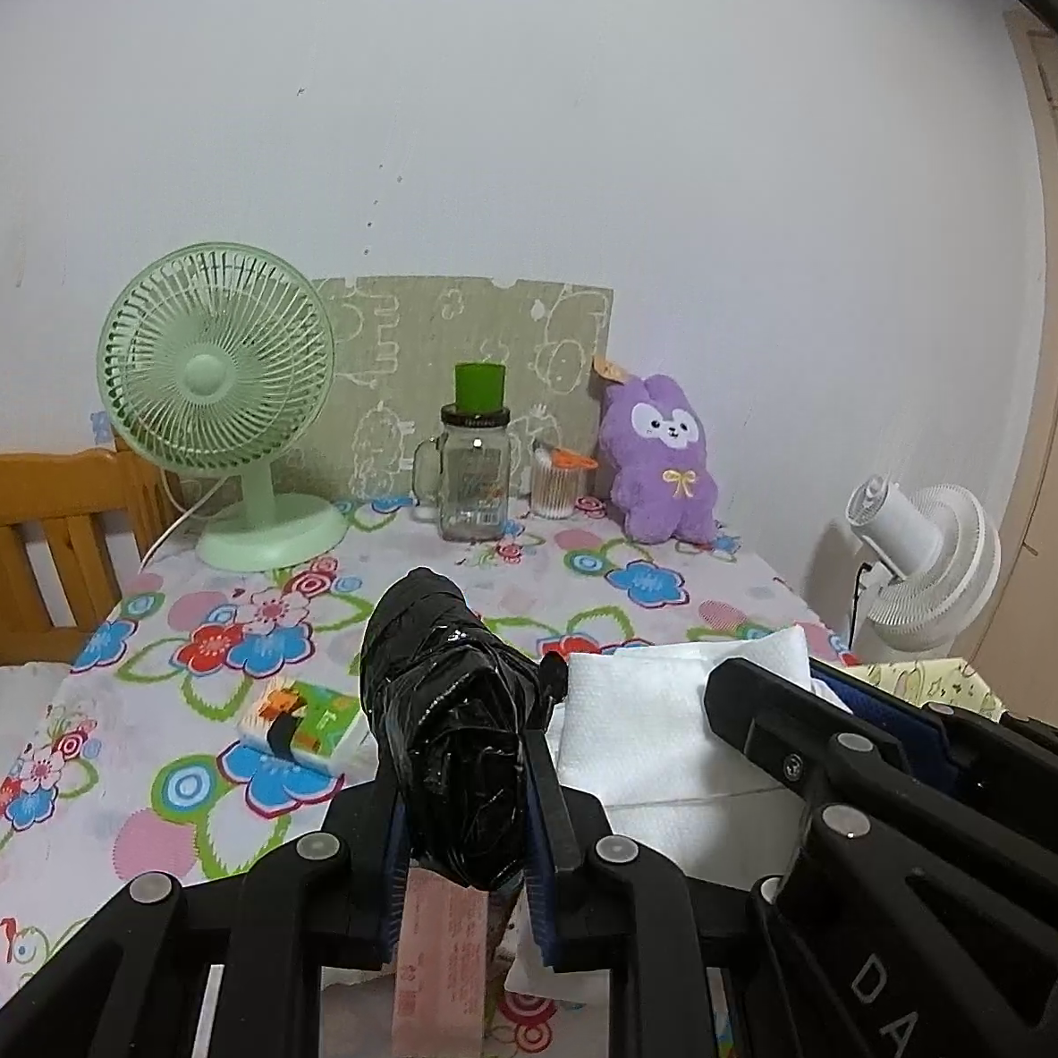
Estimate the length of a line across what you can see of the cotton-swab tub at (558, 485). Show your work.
Actual size ≈ 6.7 cm
Edges: (532, 477), (585, 491)
Size in the image = √((585 - 532)² + (491 - 477)²) = 55 px
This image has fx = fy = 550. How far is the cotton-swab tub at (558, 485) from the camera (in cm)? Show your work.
Distance = focal length · actual size / size in the image = 550 · 6.7 / 55 = 67.0 cm
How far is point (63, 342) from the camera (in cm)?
52.6
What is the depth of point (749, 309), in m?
0.605
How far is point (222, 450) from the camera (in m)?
0.440
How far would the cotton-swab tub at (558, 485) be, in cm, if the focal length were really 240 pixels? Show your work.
Distance = focal length · actual size / size in the image = 240 · 6.7 / 55 = 29.2 cm
